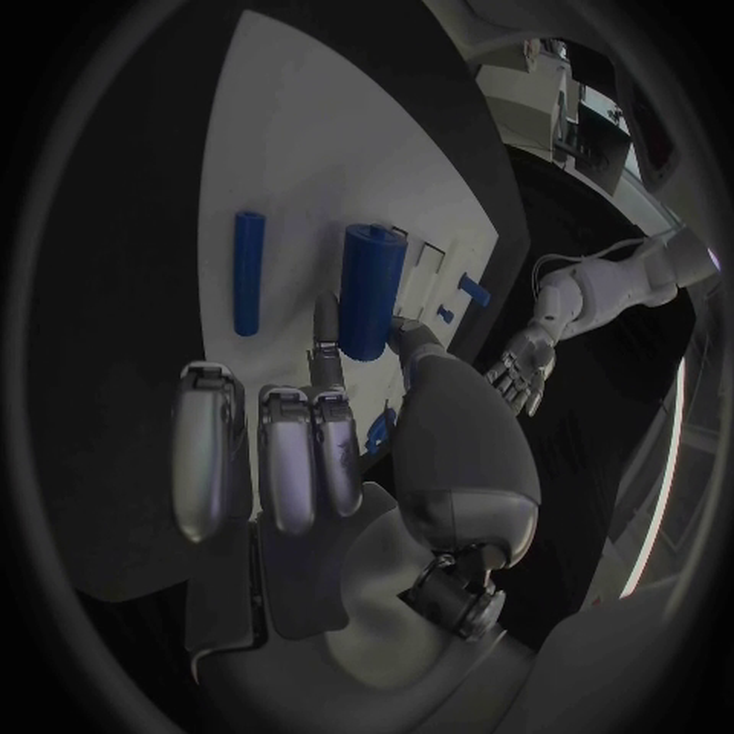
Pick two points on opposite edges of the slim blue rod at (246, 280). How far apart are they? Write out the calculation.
Real span ≈ 5.2 cm
Edges: (244, 335), (250, 212)
Apparent span = √((250 − 244)² + (335 − 212)²) = 123 px
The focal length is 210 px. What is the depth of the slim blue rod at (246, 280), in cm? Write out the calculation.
Distance = focal length × real span / apparent span = 210 × 5.2 / 123 = 8.9 cm
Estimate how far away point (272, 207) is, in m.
0.089
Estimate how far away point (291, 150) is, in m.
0.078
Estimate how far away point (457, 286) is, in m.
0.260
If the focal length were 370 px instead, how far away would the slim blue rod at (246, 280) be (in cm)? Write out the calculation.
Distance = focal length × real span / apparent span = 370 × 5.2 / 123 = 15.6 cm
